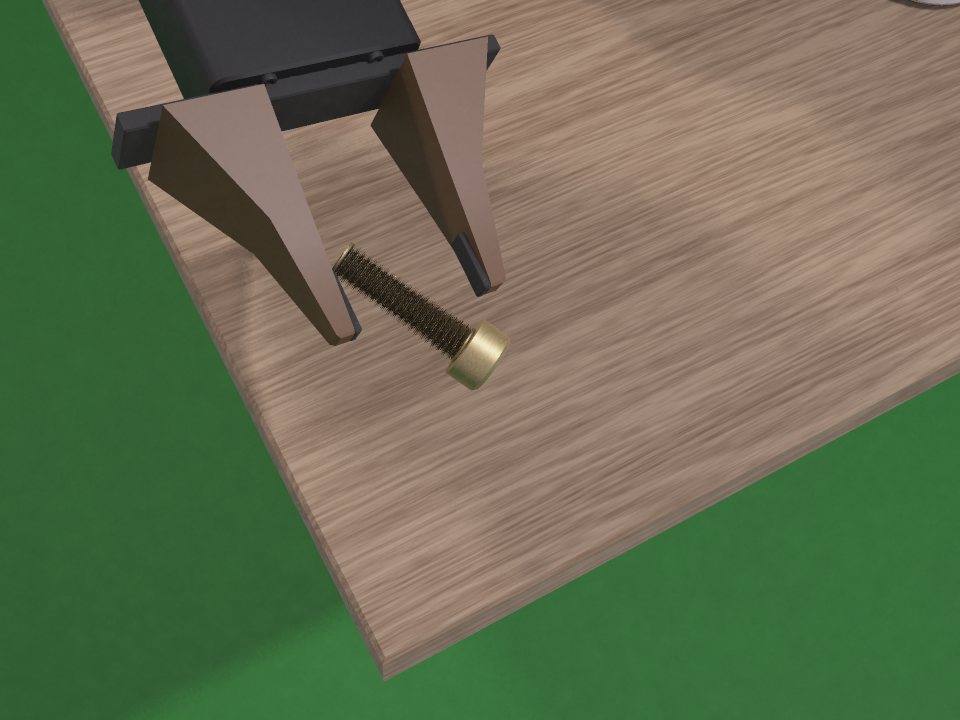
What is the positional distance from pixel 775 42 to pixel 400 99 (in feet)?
0.940

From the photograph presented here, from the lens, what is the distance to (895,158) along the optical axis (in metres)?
0.513

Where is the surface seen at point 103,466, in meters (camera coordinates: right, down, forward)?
(-0.441, 0.125, 1.290)

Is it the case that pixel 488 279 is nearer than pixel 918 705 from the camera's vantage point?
Yes

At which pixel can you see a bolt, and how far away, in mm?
(449, 333), 305 mm

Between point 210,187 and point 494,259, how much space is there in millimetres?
82

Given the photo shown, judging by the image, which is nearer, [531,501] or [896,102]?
[531,501]

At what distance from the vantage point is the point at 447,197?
322 mm

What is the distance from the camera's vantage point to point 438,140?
12.44 inches

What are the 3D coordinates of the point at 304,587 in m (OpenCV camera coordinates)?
(-0.197, 0.255, 1.236)

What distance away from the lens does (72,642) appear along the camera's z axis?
119.2 centimetres

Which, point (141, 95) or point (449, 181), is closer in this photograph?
point (449, 181)

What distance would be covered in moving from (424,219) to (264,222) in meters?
0.191

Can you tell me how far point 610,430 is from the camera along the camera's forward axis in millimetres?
436

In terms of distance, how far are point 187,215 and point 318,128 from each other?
0.240ft

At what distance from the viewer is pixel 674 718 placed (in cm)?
119.2

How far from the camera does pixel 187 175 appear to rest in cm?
29.9

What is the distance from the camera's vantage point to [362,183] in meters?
0.487
